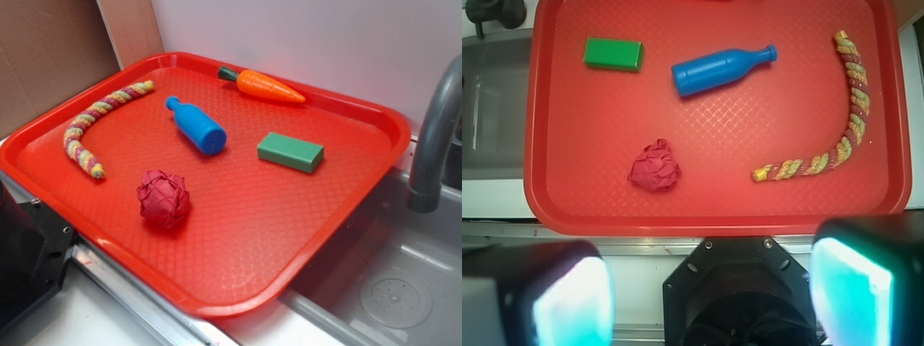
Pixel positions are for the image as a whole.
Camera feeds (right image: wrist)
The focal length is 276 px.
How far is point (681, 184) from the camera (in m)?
0.286
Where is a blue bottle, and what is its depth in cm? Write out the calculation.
Position in the image: (718, 69)
Edges: (674, 82), (777, 52)
Size in pixels = sqrt((777 - 674)^2 + (82 - 52)^2) = 107 px
Physical size ≈ 10.8 cm
Depth = focal length * physical size / size in pixels = 276 * 10.8 / 107 = 27.9 cm
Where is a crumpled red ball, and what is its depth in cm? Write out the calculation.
Position in the image: (656, 167)
Edges: (629, 180), (674, 160)
Size in pixels = sqrt((674 - 629)^2 + (180 - 160)^2) = 49 px
Physical size ≈ 4.7 cm
Depth = focal length * physical size / size in pixels = 276 * 4.7 / 49 = 26.5 cm
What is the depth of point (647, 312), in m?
0.276
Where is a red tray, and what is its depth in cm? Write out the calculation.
Position in the image: (711, 207)
Edges: (529, 99), (904, 99)
Size in pixels = 904 - 529 = 375 px
Physical size ≈ 40.4 cm
Depth = focal length * physical size / size in pixels = 276 * 40.4 / 375 = 29.7 cm
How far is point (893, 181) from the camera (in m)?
0.285
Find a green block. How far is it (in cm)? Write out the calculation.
Position in the image: (612, 54)
Edges: (585, 50), (641, 57)
Size in pixels = sqrt((641 - 585)^2 + (57 - 50)^2) = 56 px
Physical size ≈ 6.1 cm
Depth = focal length * physical size / size in pixels = 276 * 6.1 / 56 = 30.1 cm
